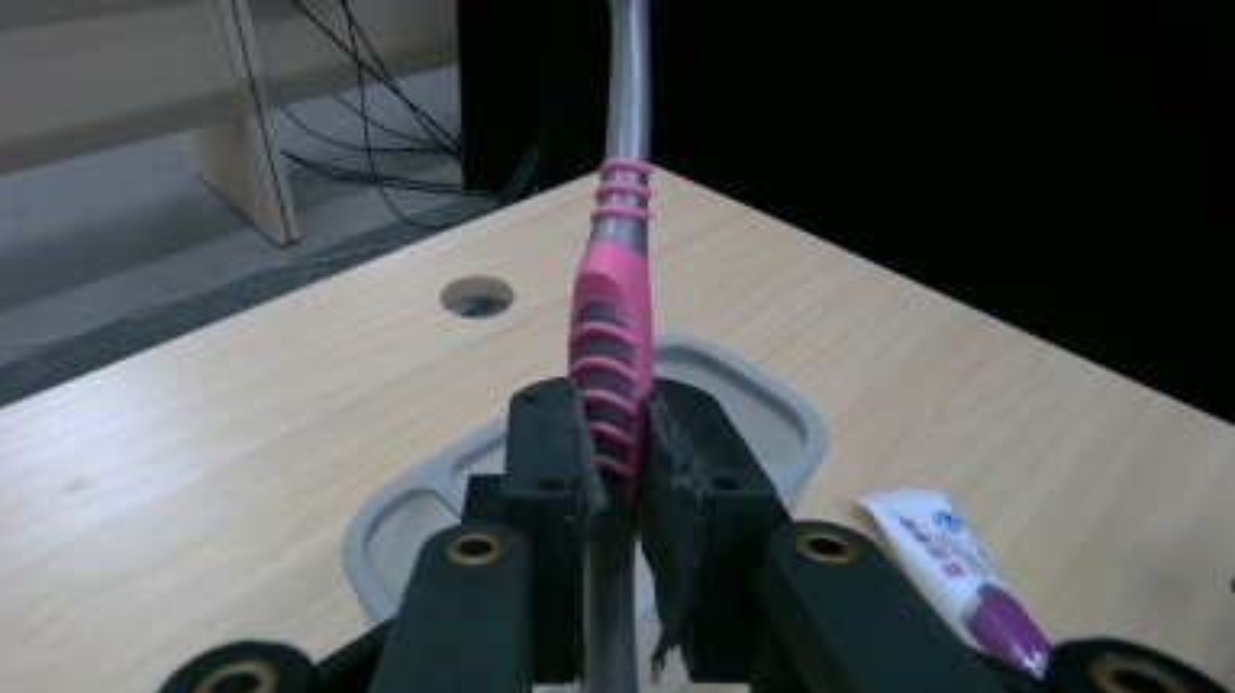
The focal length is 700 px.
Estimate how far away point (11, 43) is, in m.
1.143
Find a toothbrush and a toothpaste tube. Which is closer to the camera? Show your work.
Toothbrush: pixel (611, 304), depth ≈ 10.8 cm
Toothpaste tube: pixel (943, 559), depth ≈ 30.5 cm
Depths: 10.8 < 30.5
Answer: toothbrush
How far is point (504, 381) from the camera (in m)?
0.417
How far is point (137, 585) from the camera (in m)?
0.304
